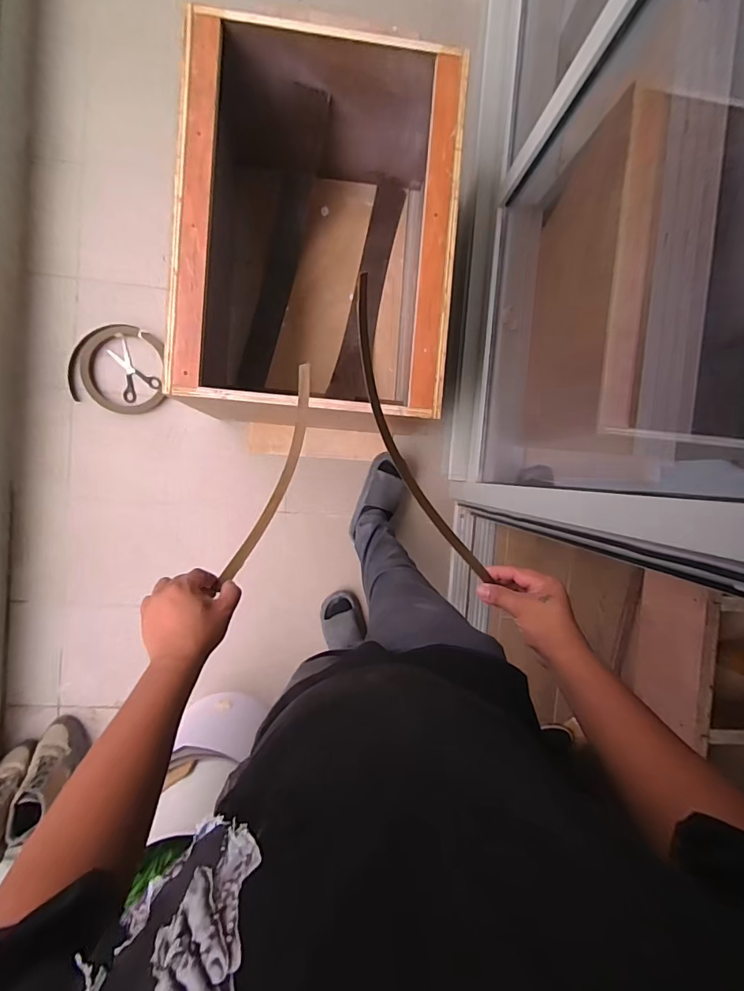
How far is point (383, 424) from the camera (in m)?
0.49
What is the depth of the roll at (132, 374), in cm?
122.1
